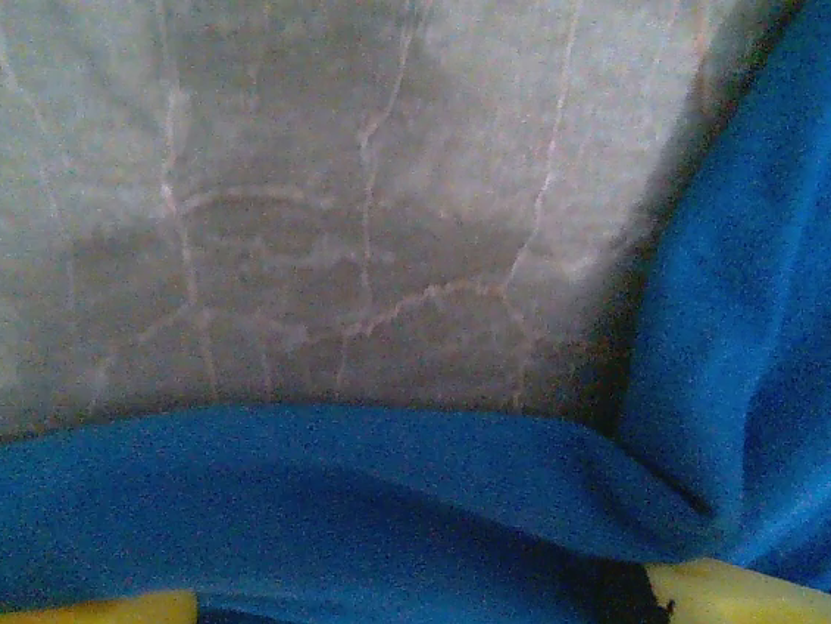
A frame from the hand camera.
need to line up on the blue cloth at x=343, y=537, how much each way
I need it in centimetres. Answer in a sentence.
Go 0.6 cm to the left and 1.7 cm up.
